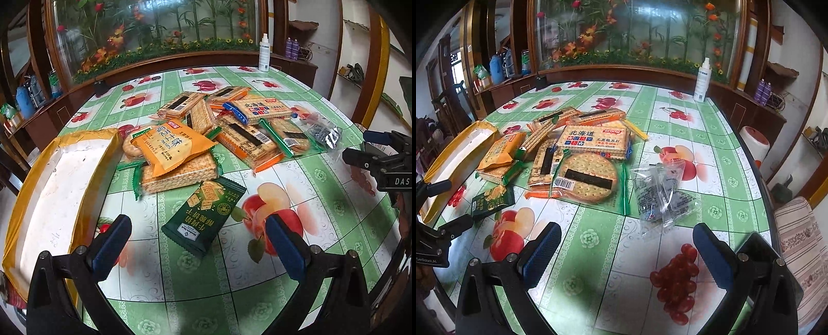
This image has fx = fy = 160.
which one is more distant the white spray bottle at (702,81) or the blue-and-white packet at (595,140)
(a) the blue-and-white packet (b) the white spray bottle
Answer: b
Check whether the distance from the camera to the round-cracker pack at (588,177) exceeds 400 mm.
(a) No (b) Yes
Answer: a
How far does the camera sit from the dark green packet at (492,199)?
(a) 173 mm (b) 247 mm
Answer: a
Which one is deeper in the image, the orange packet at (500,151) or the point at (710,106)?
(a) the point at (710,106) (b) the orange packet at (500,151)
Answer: a
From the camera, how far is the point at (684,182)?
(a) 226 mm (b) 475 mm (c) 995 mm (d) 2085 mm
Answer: a
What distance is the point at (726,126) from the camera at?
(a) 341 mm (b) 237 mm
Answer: a
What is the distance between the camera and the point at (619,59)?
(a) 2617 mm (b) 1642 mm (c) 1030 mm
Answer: c
